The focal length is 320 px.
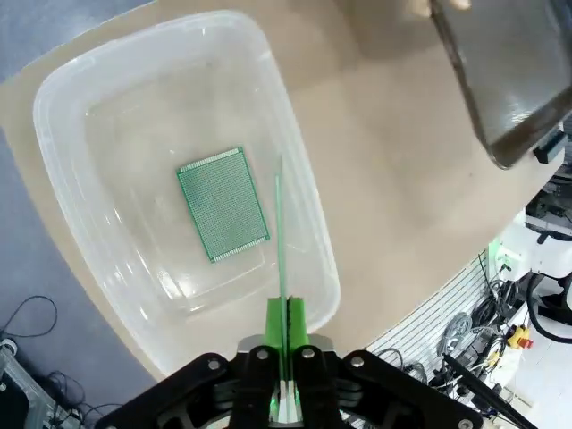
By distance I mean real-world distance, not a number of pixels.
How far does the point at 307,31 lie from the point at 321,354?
378mm

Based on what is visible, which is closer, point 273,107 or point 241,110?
point 273,107

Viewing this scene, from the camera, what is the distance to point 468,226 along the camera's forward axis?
22.32 inches

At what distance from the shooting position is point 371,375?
0.308 feet

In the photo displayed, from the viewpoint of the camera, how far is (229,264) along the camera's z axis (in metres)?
0.389

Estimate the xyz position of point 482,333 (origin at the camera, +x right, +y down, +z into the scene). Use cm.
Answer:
(69.6, 41.1, 95.0)

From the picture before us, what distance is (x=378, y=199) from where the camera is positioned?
45.7cm

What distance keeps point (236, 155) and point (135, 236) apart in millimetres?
147

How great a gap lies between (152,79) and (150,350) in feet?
0.909

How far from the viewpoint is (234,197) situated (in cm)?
36.9

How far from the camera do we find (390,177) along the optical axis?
1.499 ft

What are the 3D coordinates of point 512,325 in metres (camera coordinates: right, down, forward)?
(0.909, 0.433, 1.022)

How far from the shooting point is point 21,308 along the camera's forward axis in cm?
100.5

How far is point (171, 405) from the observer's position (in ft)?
0.260

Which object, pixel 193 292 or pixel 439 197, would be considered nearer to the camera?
pixel 193 292

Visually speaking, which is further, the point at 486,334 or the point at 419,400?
the point at 486,334

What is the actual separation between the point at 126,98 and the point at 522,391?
2435 mm
